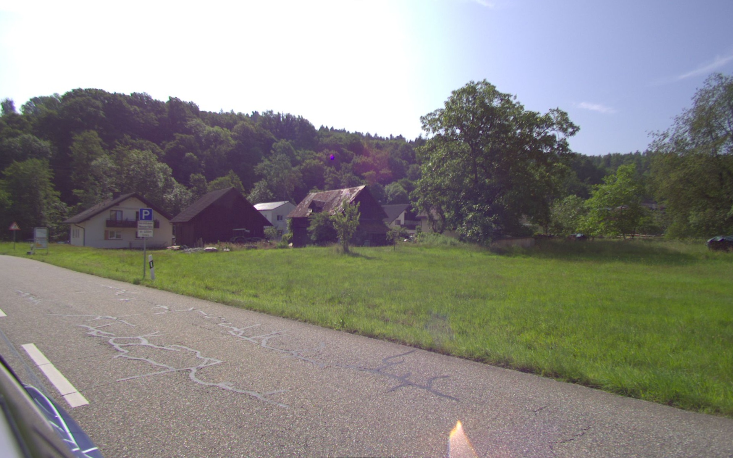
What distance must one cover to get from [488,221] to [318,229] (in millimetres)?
19321

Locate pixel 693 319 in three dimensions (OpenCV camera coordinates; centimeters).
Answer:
(618, 166, 707)

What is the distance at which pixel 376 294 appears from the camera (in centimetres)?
1195

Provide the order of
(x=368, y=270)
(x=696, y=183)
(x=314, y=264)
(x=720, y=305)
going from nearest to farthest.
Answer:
(x=720, y=305), (x=368, y=270), (x=314, y=264), (x=696, y=183)

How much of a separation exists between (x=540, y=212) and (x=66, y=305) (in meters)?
31.2

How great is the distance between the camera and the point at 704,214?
31150 mm

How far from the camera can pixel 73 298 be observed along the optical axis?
447 inches

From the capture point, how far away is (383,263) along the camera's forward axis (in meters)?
24.3

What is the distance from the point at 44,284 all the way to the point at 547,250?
3238cm

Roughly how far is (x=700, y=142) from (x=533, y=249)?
58.1 ft

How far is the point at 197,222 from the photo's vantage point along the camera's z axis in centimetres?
4476

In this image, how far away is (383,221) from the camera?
47.9 m

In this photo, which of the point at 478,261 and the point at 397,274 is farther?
the point at 478,261

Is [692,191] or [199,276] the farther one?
[692,191]

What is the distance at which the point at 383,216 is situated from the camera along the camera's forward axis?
156 ft

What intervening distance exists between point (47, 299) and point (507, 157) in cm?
3825

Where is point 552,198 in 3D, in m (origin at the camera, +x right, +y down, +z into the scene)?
(20.48, -3.05, 40.73)

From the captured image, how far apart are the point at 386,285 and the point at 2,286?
1524cm

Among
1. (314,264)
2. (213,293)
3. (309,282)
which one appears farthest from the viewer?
(314,264)

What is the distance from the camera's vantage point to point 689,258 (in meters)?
24.9

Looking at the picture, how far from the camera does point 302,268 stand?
2179 centimetres

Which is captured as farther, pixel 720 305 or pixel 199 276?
pixel 199 276

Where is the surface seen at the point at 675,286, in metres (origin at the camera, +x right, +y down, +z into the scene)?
(10.81, 1.96, 13.08)
